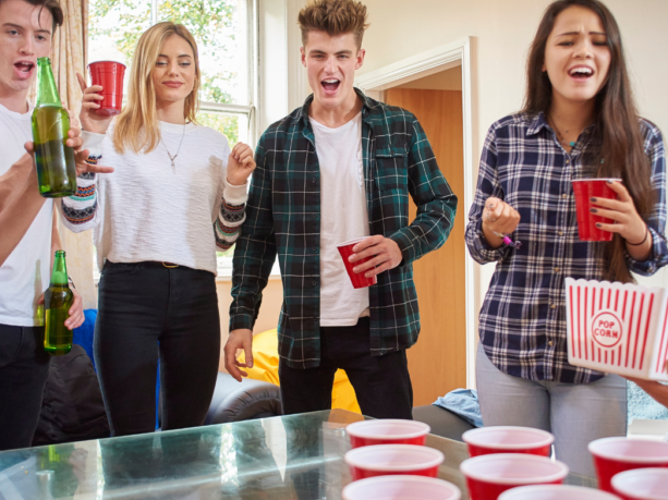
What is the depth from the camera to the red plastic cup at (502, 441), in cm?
46.9
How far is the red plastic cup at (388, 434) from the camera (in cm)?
52.1
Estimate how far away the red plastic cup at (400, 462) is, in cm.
44.8
